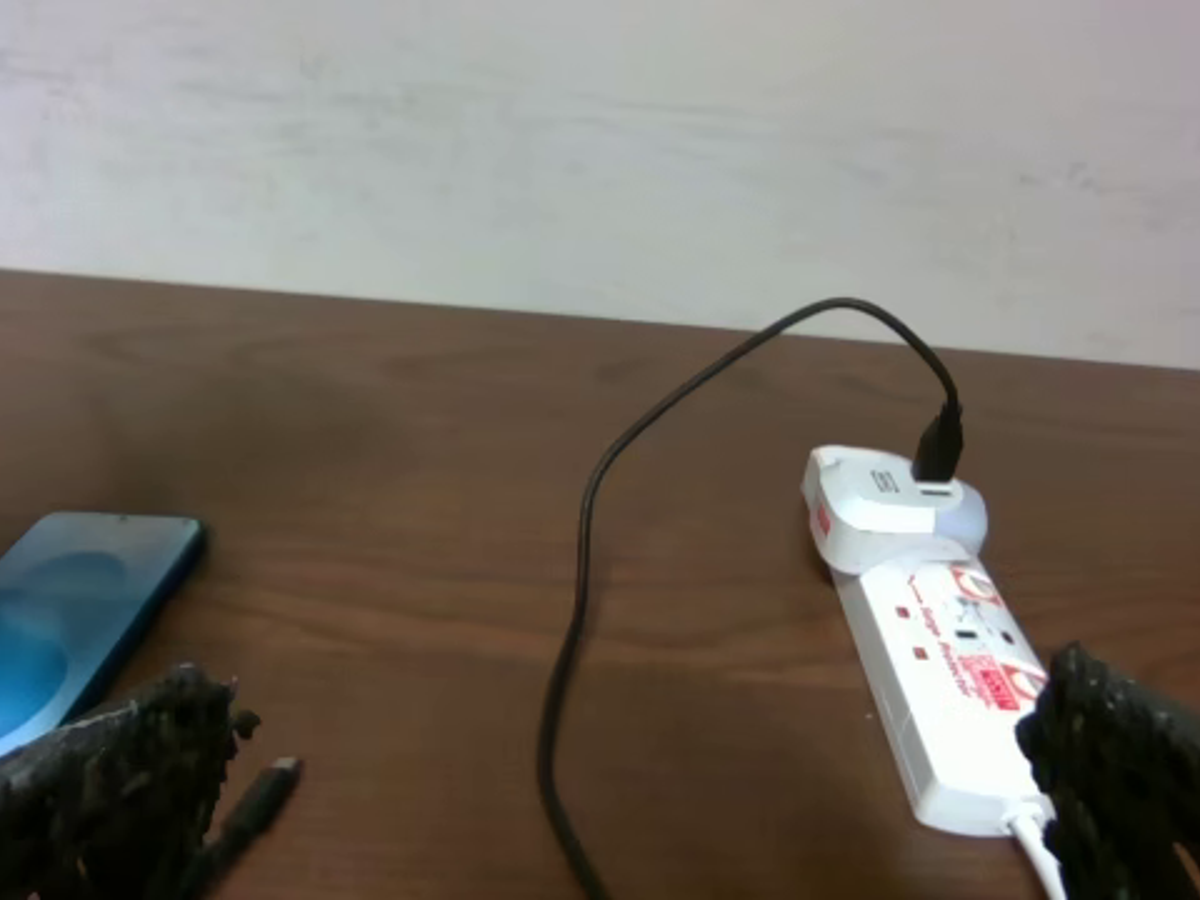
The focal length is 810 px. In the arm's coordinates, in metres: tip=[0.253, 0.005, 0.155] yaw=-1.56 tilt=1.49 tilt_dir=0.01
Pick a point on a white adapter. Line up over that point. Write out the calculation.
White adapter: at (956, 673)
Where the gripper would land: below the image
Error right in the image ≈ 0.133 m
Error up in the image ≈ 0.153 m
Image right, in the arm's axes = (cos(yaw), sin(yaw)) = (cos(-1.56), sin(-1.56)) = (0.011, -1.000)
Image up, in the arm's axes = (-sin(yaw), cos(yaw)) = (1.000, 0.011)
Move = error right * image right + error up * image up = 0.133 * (0.011, -1.000) + 0.153 * (1.000, 0.011) = (0.154, -0.131) m
Target = tip + move = (0.253, 0.005) + (0.154, -0.131) = (0.407, -0.126) m
Length of the move = sqrt(0.154^2 + (-0.131)^2) = 0.202 m
Lined up before moving (within 0.02 m)? 0.202 >= 0.02, so no
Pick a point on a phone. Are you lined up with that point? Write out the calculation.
Phone: at (33, 636)
Where the gripper would land: below the image
Error right in the image ≈ -0.206 m
Error up in the image ≈ 0.156 m
Image right, in the arm's axes = (cos(yaw), sin(yaw)) = (cos(-1.56), sin(-1.56)) = (0.011, -1.000)
Image up, in the arm's axes = (-sin(yaw), cos(yaw)) = (1.000, 0.011)
Move = error right * image right + error up * image up = -0.206 * (0.011, -1.000) + 0.156 * (1.000, 0.011) = (0.154, 0.208) m
Target = tip + move = (0.253, 0.005) + (0.154, 0.208) = (0.407, 0.213) m
Length of the move = sqrt(0.154^2 + 0.208^2) = 0.259 m
Lined up (within 0.02 m)? 0.259 >= 0.02, so no
